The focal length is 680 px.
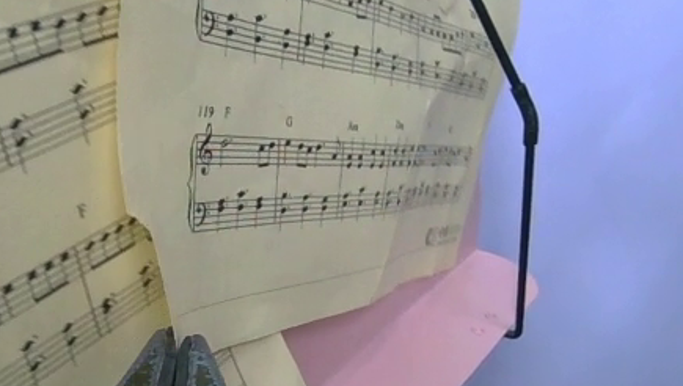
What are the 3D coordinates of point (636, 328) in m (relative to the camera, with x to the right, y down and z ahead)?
(0.245, 0.117, 0.620)

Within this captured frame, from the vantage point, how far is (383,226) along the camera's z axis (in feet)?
0.738

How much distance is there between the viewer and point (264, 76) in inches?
6.51

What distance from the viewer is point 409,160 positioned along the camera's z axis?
0.759 ft

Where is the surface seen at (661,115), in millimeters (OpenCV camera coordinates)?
(227, -54, 551)

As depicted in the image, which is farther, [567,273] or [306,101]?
[567,273]

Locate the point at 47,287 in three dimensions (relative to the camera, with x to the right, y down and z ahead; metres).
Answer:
(-0.056, 0.018, 0.121)

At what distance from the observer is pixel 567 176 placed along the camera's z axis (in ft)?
1.904

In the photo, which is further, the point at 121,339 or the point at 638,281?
the point at 638,281

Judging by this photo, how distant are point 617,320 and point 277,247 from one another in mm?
517

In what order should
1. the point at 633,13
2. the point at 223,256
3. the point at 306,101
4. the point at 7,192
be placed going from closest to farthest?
the point at 7,192, the point at 223,256, the point at 306,101, the point at 633,13

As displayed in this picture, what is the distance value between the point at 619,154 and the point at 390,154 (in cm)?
39.7

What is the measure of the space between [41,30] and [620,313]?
1.943 feet

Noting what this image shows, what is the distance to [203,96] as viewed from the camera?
14.9cm

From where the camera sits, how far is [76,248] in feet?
0.411

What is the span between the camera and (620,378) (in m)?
0.643

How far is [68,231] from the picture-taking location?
0.123 meters

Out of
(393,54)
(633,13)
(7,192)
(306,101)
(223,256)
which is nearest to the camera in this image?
(7,192)

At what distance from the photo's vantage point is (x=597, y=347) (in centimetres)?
63.5

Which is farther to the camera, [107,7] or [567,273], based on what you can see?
[567,273]

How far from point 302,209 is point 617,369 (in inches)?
21.32

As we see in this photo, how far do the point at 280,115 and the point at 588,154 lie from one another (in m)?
0.447

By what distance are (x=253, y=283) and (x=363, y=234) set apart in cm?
5.3
